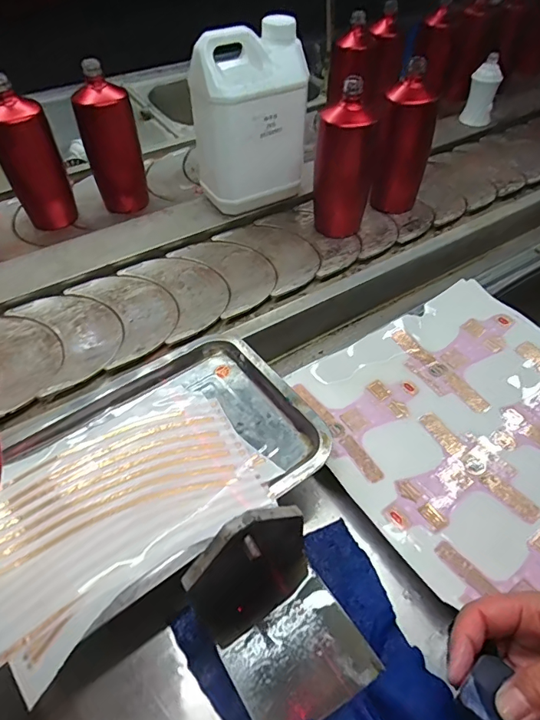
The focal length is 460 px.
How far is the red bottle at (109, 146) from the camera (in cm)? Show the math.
Edge pixels: (89, 58), (131, 214)
Real span ≈ 24.8 cm
Span in pixels = √((131 − 89)² + (214 − 58)²) = 162 px
Distance from the camera = focal length × real span / span in pixels = 460 × 24.8 / 162 = 70.4 cm
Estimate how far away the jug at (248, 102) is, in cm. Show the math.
Edge pixels: (239, 26), (259, 208)
Real span ≈ 26.4 cm
Span in pixels = √((259 − 239)² + (208 − 26)²) = 183 px
Distance from the camera = focal length × real span / span in pixels = 460 × 26.4 / 183 = 66.4 cm
